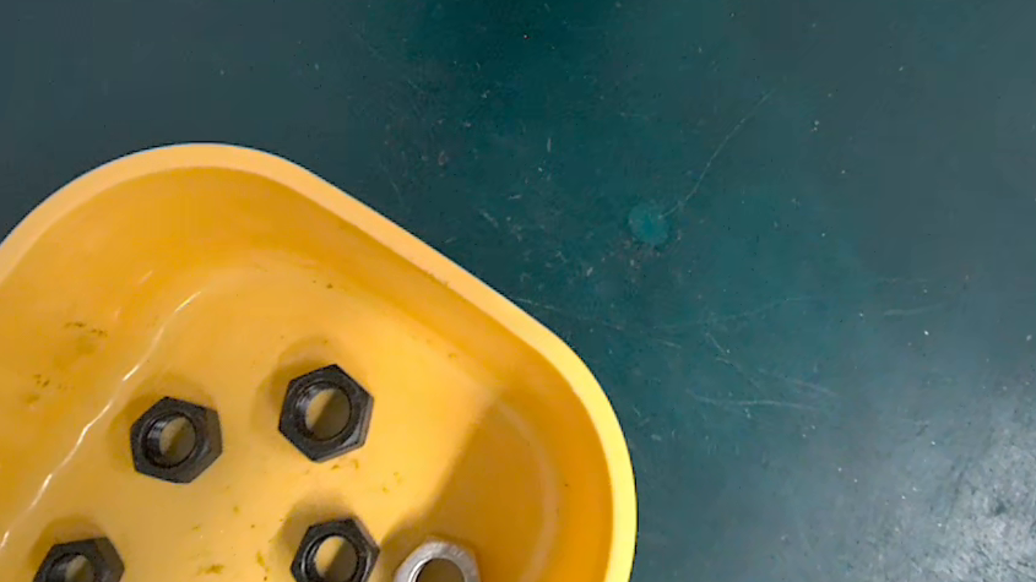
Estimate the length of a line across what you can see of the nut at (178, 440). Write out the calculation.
True span ~ 2.6 cm
Edges: (132, 429), (221, 451)
Apparent span = sqrt((221 - 132)**2 + (451 - 429)**2) = 92 px
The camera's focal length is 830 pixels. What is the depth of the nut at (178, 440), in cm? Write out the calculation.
Depth = focal length * true span / apparent span = 830 * 2.6 / 92 = 23.5 cm
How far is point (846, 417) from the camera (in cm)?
27.3
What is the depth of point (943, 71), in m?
0.308
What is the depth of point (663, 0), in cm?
29.8
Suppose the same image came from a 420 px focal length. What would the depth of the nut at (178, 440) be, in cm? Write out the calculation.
Depth = focal length * true span / apparent span = 420 * 2.6 / 92 = 11.9 cm
